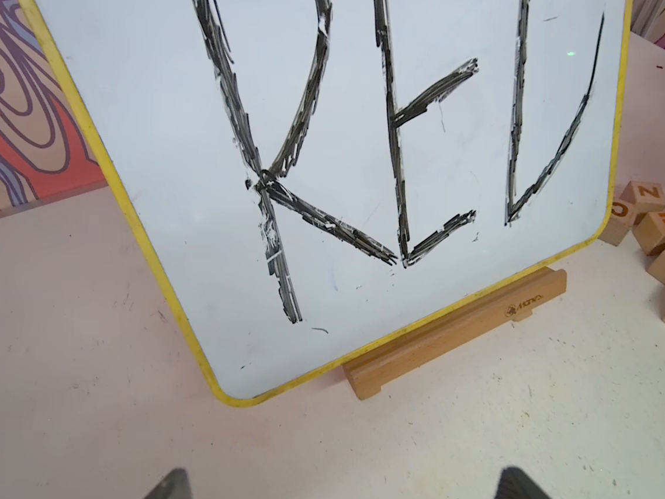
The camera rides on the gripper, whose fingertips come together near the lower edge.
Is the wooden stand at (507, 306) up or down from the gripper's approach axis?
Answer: Move the gripper down.
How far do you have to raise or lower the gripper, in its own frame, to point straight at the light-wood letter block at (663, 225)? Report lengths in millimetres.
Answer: The gripper should go 46 millimetres down.
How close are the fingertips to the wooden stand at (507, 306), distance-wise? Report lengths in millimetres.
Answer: That's about 241 millimetres.
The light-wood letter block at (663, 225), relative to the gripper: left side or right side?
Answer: The light-wood letter block at (663, 225)? right.
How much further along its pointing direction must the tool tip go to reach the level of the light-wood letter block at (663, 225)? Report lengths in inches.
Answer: Close to 11.5 inches.
